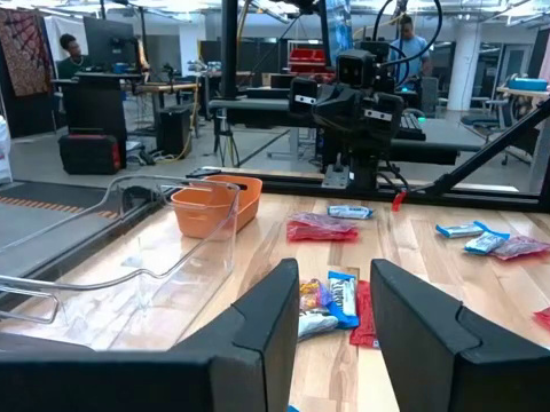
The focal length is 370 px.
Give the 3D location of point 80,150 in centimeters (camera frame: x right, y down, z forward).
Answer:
(-200.7, -57.5, 399.2)

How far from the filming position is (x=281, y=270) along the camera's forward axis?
0.316ft

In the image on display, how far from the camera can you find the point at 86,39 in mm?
3978

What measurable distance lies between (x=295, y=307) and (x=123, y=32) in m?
4.83

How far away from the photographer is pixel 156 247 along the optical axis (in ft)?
1.79

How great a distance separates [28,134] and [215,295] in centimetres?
552.5

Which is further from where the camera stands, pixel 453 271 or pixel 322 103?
pixel 322 103

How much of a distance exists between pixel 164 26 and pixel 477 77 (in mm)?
3768

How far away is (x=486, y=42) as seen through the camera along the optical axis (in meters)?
4.04

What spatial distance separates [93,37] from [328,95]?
4.31m

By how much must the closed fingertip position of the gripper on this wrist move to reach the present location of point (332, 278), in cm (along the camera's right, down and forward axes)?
(5.1, 6.6, 32.8)

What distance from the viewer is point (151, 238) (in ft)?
1.88

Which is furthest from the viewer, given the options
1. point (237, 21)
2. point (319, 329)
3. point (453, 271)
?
point (237, 21)

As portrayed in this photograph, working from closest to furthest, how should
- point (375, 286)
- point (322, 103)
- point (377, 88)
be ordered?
point (375, 286) < point (322, 103) < point (377, 88)

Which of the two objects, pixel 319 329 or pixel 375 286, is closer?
pixel 375 286

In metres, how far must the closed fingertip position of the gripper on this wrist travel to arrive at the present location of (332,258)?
0.41

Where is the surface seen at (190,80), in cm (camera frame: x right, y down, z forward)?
(-104.6, -157.0, 474.2)

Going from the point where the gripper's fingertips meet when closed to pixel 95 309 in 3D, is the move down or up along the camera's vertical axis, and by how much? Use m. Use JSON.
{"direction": "down", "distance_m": 0.090}

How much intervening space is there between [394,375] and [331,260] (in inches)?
16.70

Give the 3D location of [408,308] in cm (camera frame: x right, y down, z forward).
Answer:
(2.8, 2.1, 7.4)

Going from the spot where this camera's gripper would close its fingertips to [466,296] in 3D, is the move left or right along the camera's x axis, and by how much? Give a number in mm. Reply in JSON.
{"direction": "right", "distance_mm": 206}

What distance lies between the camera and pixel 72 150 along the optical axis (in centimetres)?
399.2

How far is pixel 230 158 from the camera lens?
4.448ft

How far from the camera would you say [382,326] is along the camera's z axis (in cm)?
9.2

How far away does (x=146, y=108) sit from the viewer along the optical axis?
5333 millimetres

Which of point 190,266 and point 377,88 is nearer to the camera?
point 190,266

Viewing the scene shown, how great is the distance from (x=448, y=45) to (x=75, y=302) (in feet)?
15.36
